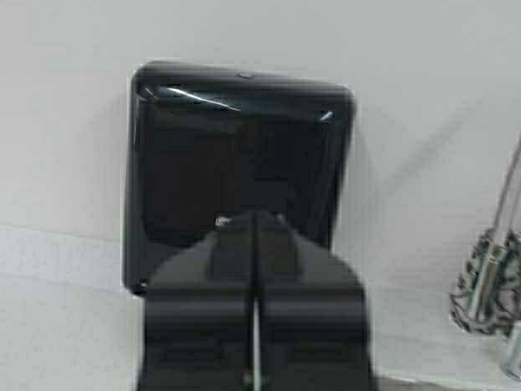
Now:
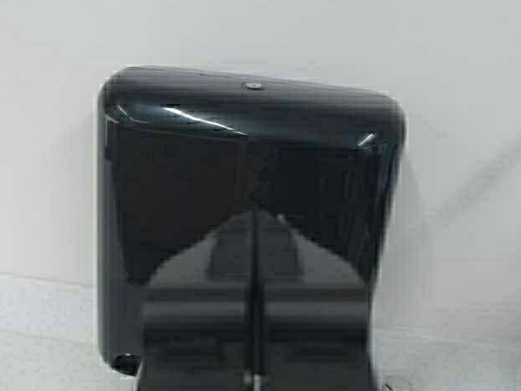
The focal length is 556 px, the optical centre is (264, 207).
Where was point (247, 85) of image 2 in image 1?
[241, 75]
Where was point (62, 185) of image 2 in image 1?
[91, 157]
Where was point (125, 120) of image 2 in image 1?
[151, 99]
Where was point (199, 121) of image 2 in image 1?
[206, 101]
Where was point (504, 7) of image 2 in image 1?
[434, 25]
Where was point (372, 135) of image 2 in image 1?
[332, 112]
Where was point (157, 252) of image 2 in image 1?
[172, 198]
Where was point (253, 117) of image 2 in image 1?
[246, 98]
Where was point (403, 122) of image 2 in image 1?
[353, 102]
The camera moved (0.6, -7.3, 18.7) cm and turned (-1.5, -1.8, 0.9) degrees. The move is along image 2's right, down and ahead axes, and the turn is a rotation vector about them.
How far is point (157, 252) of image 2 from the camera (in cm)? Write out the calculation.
Match in image 1: (172, 198)
Lens distortion: small
Without the rotation = (172, 198) rotated by (1.5, 1.8, -0.9) degrees = (190, 185)
Shift in y = 185 - 252 = -67 px
Pixels from centre = 185 - 207 = -22 px
Depth = (focal length * move down - pixels from centre * move ahead) / shift = (556 * (-7.3) - (-22) * 18.7) / (-67) = (-4058.8 - (-411.4)) / (-67) = -3647.4 / (-67) = 54.4 cm
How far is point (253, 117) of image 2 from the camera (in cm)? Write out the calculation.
Match in image 1: (246, 98)
Lens distortion: small
Without the rotation = (246, 98) rotated by (1.5, 1.8, -0.9) degrees = (262, 83)
Shift in y = 83 - 117 = -34 px
Pixels from centre = 83 - 207 = -124 px
Depth = (focal length * move down - pixels from centre * move ahead) / shift = (556 * (-7.3) - (-124) * 18.7) / (-34) = (-4058.8 - (-2318.8)) / (-34) = -1740 / (-34) = 51.2 cm
